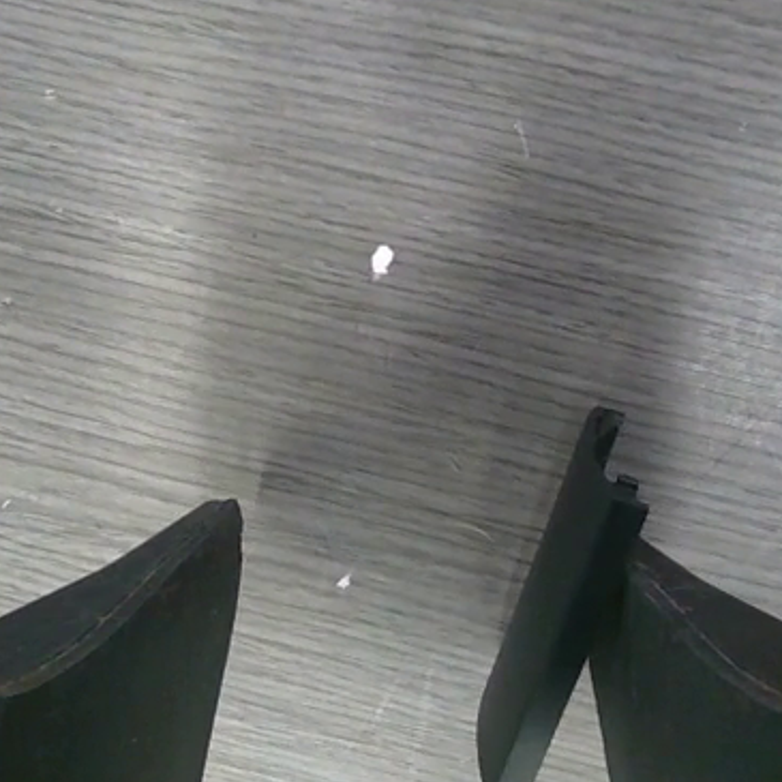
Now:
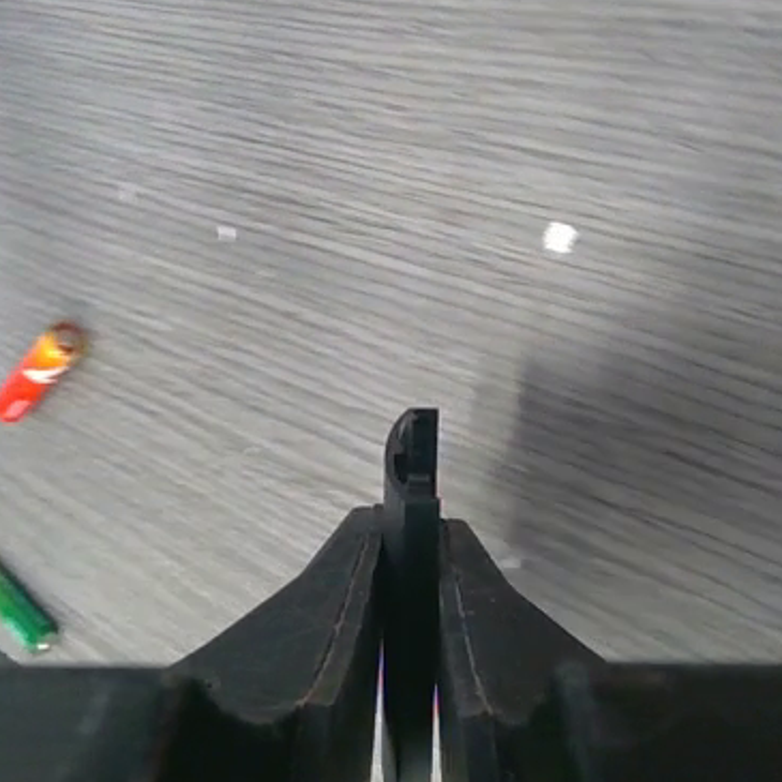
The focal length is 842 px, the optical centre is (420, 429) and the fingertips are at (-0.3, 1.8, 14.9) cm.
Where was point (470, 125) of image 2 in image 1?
[273, 139]
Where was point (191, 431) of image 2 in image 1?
out of view
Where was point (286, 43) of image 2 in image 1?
[18, 26]
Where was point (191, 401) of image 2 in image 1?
out of view
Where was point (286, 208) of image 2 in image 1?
[32, 224]
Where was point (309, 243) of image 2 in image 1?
[68, 264]
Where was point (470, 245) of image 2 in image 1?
[280, 267]
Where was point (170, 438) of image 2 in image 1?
out of view
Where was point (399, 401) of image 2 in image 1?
[201, 435]
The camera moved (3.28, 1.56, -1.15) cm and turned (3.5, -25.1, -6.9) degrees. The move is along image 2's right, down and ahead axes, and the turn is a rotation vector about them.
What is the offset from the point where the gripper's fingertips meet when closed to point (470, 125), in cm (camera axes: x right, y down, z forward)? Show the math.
Same point in image 1: (273, 139)
Lens distortion: small
With the camera's turn undone = (273, 139) rotated by (-3.5, 25.1, 6.9) degrees = (681, 196)
Parallax in x = 681 - 470 = 211 px
Pixels from centre = 681 - 420 = 261 px
Depth = (focal length · move right - pixels from centre · move ahead) / parallax = (842 · 3.28 - 261 · (-1.15)) / 211 = (2761.76 - (-300.15)) / 211 = 3061.91 / 211 = 14.5 cm
Right of the camera = (x - centre x) · depth / focal length = (470 - 420) · 14.5 / 842 = 0.9 cm
Down from the camera = (y - centre y) · depth / focal length = (125 - 429) · 14.5 / 842 = -5.2 cm
From the fingertips = (right, down, depth) - fingertips = (0.9, -5.2, 14.5) - (-0.3, 1.8, 14.9) = (1.2, -7.0, -0.4) cm
Is that point where the fingertips would close? no
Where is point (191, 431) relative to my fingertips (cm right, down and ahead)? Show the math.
Same point in image 1: out of view, so can't triangulate
Estimated depth ≈ 20.8 cm
Right of the camera = (x - centre x) · depth / focal length = (191 - 420) · 20.8 / 842 = -5.7 cm
Down from the camera = (y - centre y) · depth / focal length = (431 - 429) · 20.8 / 842 = 0.0 cm
From the fingertips = (right, down, depth) - fingertips = (-5.7, 0.0, 20.8) - (-0.3, 1.8, 14.9) = (-5.4, -1.8, 5.9) cm
Is that point where the fingertips would close? no
